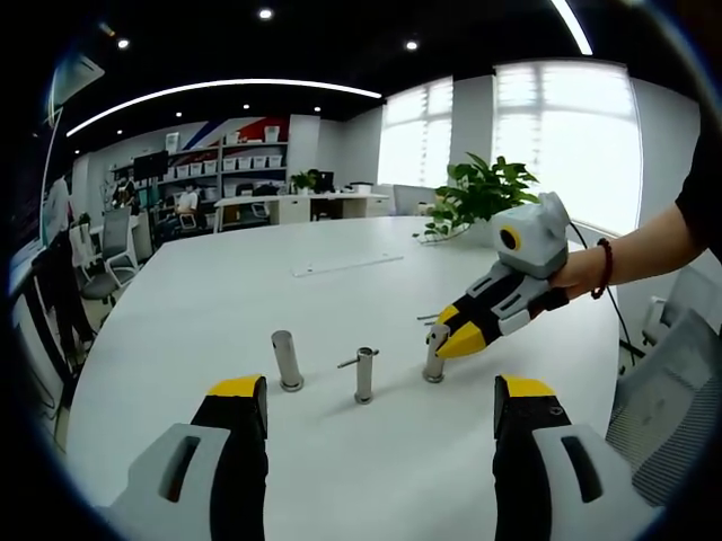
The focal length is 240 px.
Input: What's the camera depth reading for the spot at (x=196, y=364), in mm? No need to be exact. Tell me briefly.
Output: Somewhere near 216 millimetres.
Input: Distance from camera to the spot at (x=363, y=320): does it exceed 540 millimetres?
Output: Nope.
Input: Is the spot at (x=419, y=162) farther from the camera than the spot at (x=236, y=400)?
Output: Yep.
